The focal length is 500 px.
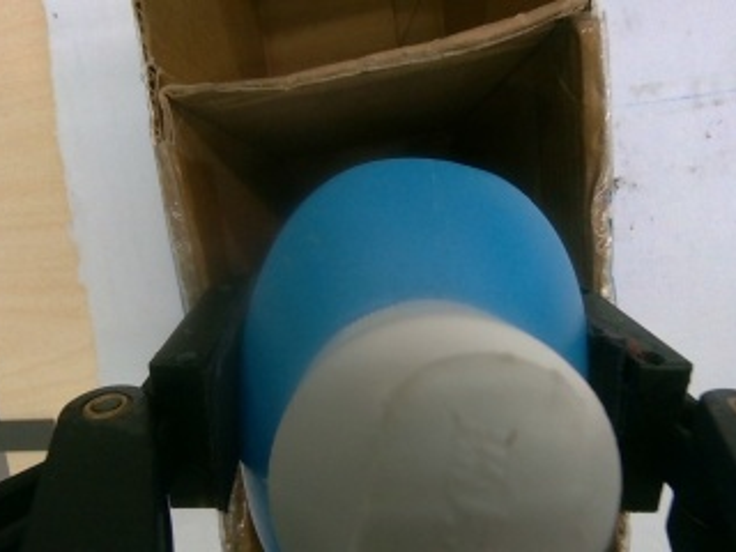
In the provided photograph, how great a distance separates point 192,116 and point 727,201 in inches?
11.05

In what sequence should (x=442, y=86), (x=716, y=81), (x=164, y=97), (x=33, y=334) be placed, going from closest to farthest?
(x=164, y=97), (x=442, y=86), (x=716, y=81), (x=33, y=334)

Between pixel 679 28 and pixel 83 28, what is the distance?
0.32m

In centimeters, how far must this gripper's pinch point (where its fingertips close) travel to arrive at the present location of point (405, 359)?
5.7

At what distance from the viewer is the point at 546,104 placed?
0.13 metres

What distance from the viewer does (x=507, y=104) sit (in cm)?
16.6

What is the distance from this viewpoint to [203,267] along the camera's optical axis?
110 mm

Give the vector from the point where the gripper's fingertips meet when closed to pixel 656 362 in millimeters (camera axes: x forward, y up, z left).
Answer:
(-39, -5, -38)

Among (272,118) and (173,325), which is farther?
(173,325)

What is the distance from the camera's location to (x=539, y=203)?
0.481 ft

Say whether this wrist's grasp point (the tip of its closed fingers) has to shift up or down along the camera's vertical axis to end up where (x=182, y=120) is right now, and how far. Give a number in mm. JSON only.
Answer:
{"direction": "up", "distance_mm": 44}

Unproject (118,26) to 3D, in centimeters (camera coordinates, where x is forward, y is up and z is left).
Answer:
(27.2, 14.0, 14.0)

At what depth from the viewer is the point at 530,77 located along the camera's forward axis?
0.462 ft

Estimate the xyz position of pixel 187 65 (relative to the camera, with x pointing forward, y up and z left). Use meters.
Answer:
(0.131, 0.056, 0.048)

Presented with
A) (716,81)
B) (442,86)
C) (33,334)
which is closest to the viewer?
(442,86)

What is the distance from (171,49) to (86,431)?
0.315 feet

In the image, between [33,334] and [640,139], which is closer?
[640,139]

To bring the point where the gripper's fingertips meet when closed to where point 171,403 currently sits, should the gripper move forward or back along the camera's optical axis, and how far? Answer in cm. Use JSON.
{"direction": "back", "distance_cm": 4.5}

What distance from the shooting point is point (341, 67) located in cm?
11.3

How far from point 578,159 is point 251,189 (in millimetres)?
109

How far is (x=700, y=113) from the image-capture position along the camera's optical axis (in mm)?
270

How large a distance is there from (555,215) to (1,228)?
0.32m

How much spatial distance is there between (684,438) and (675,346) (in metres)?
0.25

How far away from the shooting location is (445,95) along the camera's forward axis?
16.3 cm

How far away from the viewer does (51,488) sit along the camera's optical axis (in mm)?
53

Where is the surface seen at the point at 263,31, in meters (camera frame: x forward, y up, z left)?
(0.260, 0.129, 0.055)

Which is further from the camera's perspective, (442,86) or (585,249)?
(442,86)
